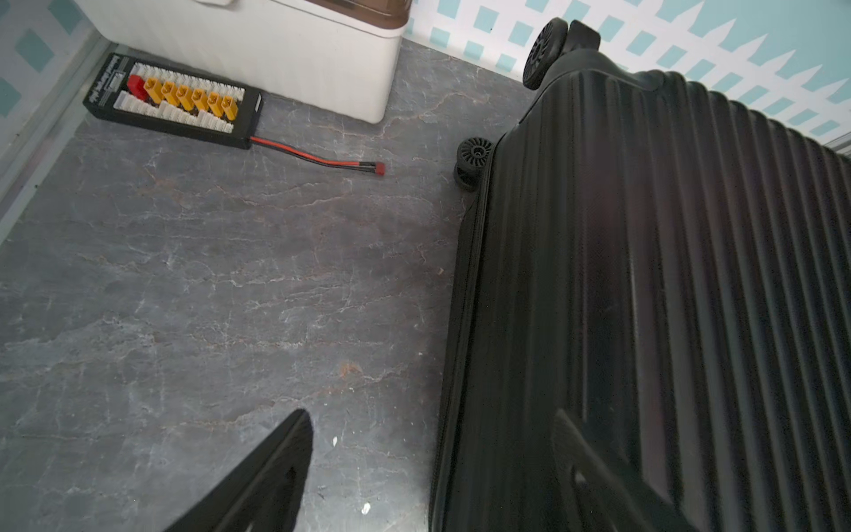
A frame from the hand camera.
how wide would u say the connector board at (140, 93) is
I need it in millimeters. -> approximately 69 mm
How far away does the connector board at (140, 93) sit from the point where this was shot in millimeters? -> approximately 297 mm
